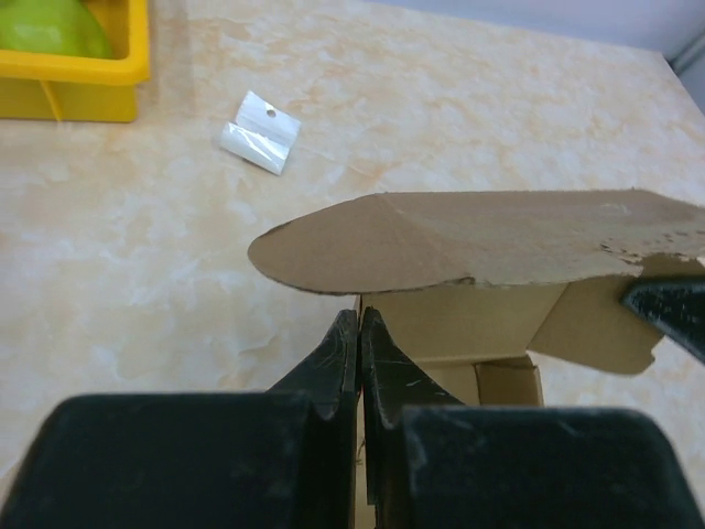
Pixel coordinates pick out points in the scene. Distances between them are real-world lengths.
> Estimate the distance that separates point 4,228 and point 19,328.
About 7.0 centimetres.
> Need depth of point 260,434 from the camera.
About 3.2 centimetres.
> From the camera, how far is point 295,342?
About 29.1 centimetres.
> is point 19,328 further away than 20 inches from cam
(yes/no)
No.
